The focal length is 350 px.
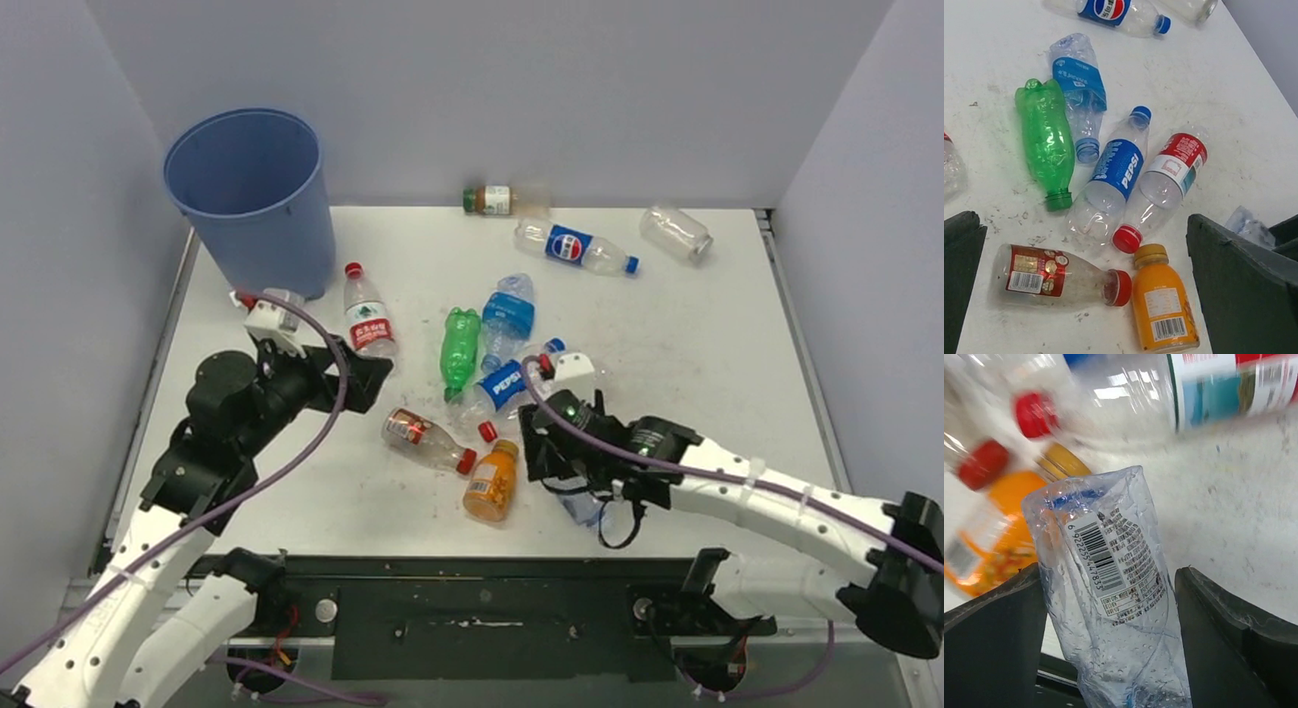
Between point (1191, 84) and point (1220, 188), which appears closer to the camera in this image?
point (1220, 188)

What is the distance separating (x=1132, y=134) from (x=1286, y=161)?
14.35 inches

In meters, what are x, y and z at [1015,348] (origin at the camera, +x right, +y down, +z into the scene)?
(-0.107, 0.172, 0.341)

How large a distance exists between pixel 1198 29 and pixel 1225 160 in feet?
1.042

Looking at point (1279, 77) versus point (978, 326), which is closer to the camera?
point (978, 326)

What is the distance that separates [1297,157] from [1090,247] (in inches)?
19.36

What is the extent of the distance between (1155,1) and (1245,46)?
23.7cm

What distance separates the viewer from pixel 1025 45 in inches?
20.29

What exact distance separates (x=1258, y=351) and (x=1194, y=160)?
0.407 metres

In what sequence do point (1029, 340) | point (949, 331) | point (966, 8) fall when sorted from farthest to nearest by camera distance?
point (966, 8)
point (1029, 340)
point (949, 331)

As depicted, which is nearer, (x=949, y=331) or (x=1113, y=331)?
(x=949, y=331)

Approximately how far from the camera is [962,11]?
490 millimetres

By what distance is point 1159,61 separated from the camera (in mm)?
643

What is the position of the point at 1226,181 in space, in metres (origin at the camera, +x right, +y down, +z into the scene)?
(0.172, 0.007, 0.587)

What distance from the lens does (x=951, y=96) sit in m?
0.425

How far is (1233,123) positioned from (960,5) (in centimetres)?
49.7

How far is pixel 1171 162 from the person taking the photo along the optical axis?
465mm

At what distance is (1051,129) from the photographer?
40.8 centimetres

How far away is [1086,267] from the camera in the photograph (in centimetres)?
36.7

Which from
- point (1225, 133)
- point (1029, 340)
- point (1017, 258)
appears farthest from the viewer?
point (1225, 133)

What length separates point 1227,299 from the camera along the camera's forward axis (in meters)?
0.105

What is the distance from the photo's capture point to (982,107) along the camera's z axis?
43.8cm

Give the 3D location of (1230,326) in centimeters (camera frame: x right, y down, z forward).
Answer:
(3.2, 4.3, 10.3)
